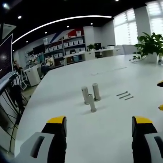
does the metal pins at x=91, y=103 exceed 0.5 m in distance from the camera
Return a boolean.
false
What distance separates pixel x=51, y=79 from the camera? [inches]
25.0 in
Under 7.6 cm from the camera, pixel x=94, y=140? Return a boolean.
false
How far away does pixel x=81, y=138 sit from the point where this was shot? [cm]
15.9 cm
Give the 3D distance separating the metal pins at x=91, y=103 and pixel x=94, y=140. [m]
0.112 m
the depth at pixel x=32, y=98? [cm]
40.9 cm
